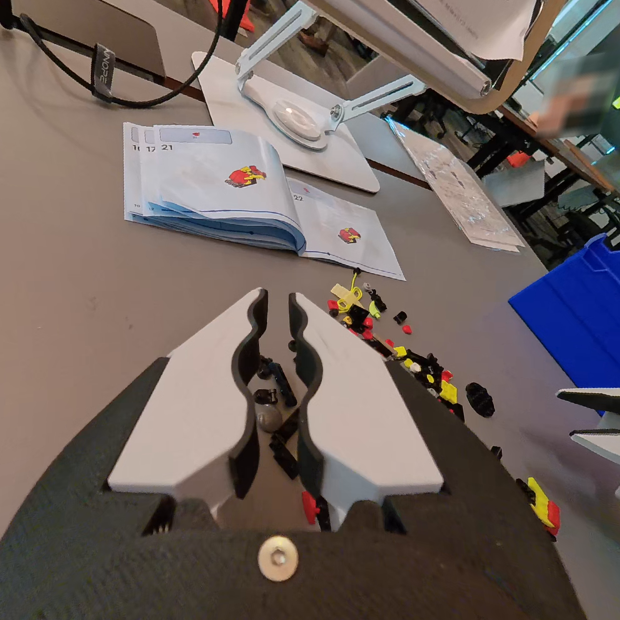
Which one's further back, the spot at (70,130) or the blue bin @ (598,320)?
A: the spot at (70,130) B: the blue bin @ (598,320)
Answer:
B
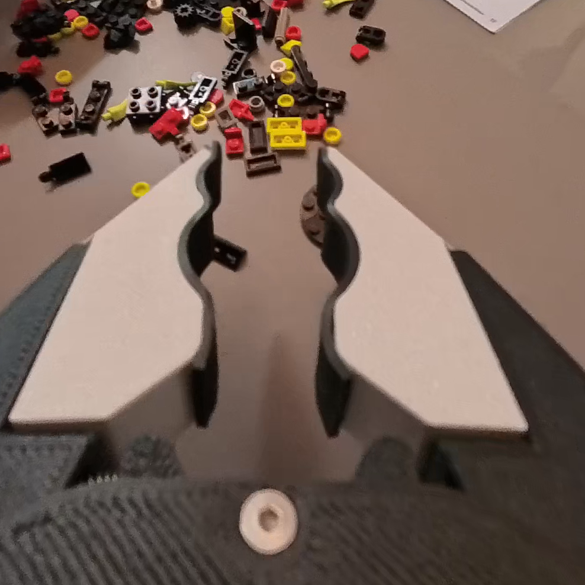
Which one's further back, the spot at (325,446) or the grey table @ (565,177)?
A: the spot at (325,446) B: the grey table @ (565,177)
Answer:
B
